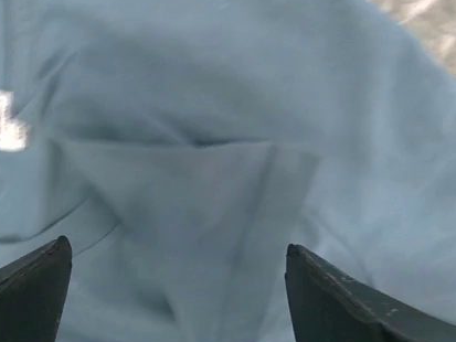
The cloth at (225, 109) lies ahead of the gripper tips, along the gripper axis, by 3.6 in.
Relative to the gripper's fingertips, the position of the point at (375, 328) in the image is lower.
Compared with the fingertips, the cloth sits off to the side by 0.8 in right.
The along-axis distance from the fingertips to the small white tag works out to 2.5 in.
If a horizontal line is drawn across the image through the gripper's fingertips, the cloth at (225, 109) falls above it.
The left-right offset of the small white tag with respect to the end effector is 3.2 in left.
